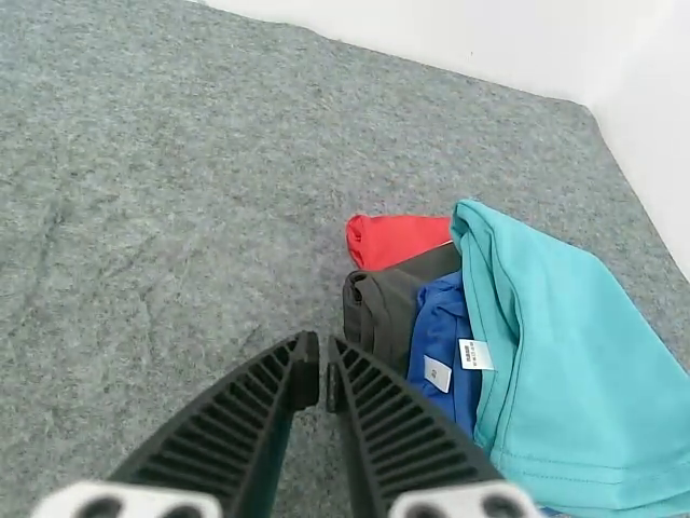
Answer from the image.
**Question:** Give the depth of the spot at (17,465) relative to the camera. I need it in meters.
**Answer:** 0.223 meters.

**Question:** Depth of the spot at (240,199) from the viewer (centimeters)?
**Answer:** 35.0 centimeters.

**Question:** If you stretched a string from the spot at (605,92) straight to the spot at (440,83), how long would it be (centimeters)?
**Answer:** 25.2 centimeters.

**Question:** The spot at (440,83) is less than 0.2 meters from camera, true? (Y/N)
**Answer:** N.

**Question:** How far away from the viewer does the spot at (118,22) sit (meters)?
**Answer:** 0.407 meters.

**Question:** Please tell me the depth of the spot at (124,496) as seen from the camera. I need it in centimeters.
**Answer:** 7.2 centimeters.

